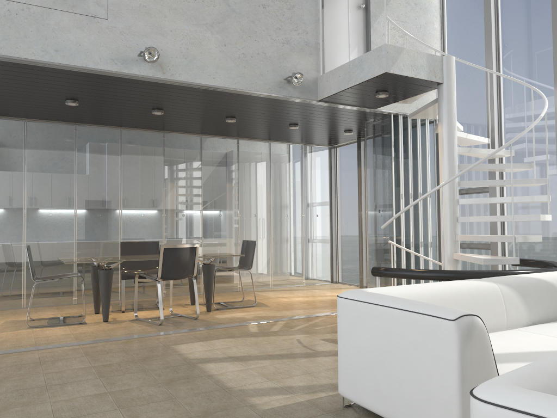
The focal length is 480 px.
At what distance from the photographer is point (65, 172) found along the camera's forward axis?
7138mm

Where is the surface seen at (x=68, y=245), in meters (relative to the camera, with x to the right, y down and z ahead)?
(-3.09, 0.54, 7.12)

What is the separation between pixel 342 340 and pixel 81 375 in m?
2.09

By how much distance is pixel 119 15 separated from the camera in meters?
4.92

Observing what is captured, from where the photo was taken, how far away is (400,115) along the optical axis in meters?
6.81

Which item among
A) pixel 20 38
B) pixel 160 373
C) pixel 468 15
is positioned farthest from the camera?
pixel 468 15

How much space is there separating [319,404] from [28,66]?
13.4 feet

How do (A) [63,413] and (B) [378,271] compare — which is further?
(B) [378,271]

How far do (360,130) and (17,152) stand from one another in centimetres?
524

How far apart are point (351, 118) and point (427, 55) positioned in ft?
6.37

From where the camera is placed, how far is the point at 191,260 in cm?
584

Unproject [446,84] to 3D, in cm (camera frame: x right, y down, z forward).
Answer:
(188, -140, 539)

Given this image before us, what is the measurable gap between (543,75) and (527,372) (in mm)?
5671

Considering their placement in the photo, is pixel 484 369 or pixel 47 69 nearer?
pixel 484 369

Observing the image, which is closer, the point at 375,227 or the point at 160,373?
the point at 160,373

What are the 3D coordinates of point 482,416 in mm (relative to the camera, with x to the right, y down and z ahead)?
(488, 495, 1153)

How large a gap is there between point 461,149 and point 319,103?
183cm

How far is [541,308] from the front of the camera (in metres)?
3.56

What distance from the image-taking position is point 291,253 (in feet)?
29.5

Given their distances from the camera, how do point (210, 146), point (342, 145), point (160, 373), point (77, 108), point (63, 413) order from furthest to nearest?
point (342, 145) > point (210, 146) > point (77, 108) > point (160, 373) > point (63, 413)

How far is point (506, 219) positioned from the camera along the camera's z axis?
488cm

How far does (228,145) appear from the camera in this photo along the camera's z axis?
8.44 metres

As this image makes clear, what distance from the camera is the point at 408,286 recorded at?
3.13m
